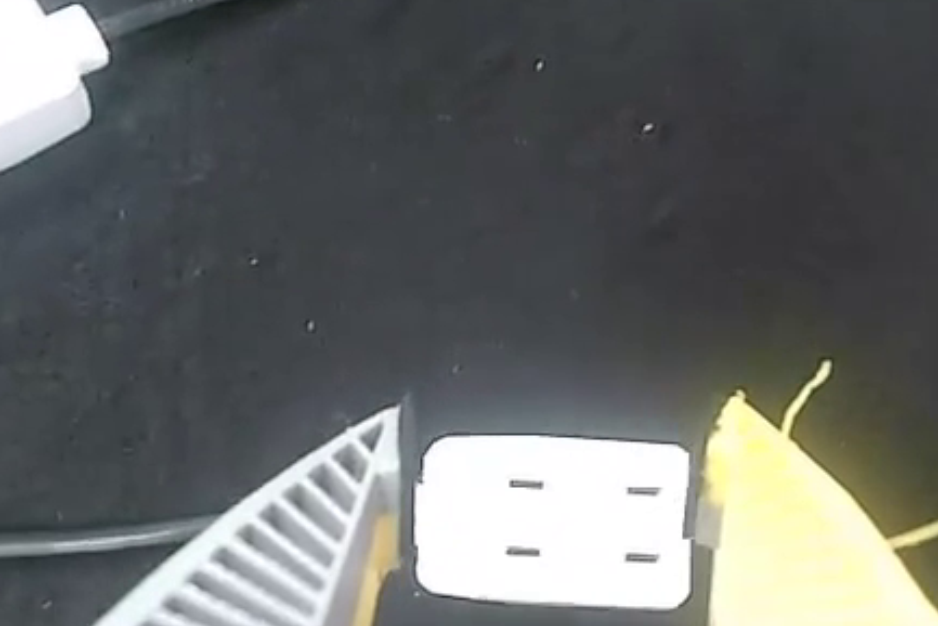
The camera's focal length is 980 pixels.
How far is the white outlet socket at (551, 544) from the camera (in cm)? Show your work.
True span ≈ 3.0 cm
Opposite edges: (550, 604), (555, 435)
Span in pixels = √((555 − 550)² + (604 − 435)²) = 169 px
Depth = focal length × true span / span in pixels = 980 × 3.0 / 169 = 17.4 cm
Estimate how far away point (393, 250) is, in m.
0.208
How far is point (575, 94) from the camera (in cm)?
22.8
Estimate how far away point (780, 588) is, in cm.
9.4
